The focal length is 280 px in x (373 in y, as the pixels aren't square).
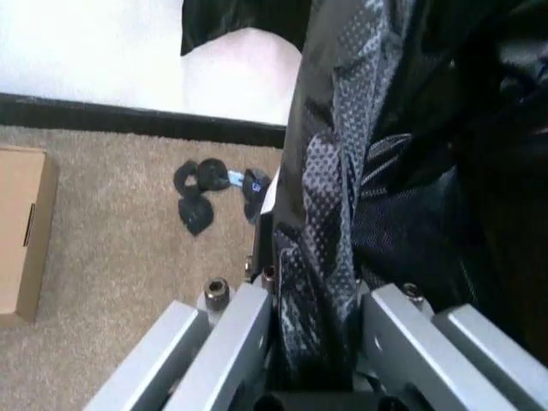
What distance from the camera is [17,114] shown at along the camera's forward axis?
0.47 meters

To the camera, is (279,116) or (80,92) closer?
(80,92)

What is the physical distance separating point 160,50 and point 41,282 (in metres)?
0.32

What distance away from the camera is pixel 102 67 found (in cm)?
43.2

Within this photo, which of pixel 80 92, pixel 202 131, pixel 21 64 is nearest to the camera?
pixel 21 64

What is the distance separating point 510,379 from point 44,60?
0.55 meters

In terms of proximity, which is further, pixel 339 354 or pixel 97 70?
pixel 97 70

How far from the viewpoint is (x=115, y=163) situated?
52.1cm

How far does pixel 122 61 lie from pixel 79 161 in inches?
6.82

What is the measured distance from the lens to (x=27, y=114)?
47.3 centimetres

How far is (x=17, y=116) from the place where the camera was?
1.540 ft

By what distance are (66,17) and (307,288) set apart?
1.497 ft

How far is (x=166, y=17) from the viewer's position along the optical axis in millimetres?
396

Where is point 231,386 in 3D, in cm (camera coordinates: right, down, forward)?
(-0.9, 3.2, 6.4)

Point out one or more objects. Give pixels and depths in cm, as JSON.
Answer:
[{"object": "bag", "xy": [342, 213], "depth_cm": 7.8}]

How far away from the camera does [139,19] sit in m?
0.39

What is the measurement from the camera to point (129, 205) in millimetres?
502

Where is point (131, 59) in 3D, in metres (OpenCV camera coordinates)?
(-0.220, -0.173, 0.431)
